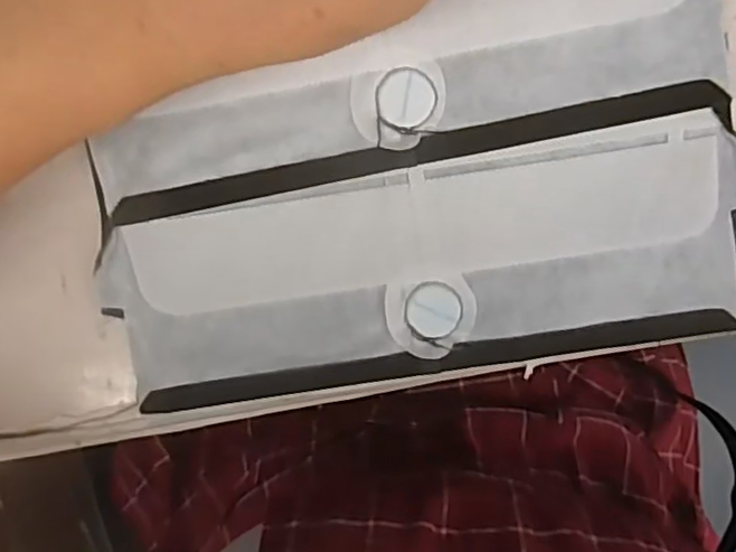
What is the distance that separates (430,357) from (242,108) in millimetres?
117

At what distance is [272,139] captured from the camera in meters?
0.258

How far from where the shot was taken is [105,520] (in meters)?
0.506

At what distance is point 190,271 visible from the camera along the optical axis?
0.270 meters

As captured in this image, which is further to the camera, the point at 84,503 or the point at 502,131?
the point at 84,503

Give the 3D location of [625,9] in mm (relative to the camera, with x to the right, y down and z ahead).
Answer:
(94, -97, 240)

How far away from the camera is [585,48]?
9.55 inches

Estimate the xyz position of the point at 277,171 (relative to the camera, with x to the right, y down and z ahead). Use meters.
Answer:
(-0.032, -0.039, 0.261)

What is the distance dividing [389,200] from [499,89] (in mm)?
58

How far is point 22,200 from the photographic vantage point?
0.273 m

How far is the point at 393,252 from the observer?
0.262 metres

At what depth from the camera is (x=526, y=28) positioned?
24.3 cm

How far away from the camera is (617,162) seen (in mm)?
250

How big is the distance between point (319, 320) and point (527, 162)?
10.0 centimetres

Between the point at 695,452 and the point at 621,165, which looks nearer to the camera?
the point at 621,165

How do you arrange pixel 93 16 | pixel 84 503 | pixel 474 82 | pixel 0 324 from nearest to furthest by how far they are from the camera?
pixel 93 16 → pixel 474 82 → pixel 0 324 → pixel 84 503

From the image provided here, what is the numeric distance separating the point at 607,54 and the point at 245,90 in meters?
0.134

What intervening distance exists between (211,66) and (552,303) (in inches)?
5.81

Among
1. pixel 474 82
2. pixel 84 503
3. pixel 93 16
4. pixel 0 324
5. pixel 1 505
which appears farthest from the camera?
pixel 84 503

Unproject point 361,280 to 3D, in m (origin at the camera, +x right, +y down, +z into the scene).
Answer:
(-0.001, 0.002, 0.265)

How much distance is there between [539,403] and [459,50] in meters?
0.240

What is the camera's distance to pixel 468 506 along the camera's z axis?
1.006 ft

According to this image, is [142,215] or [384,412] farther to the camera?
[384,412]
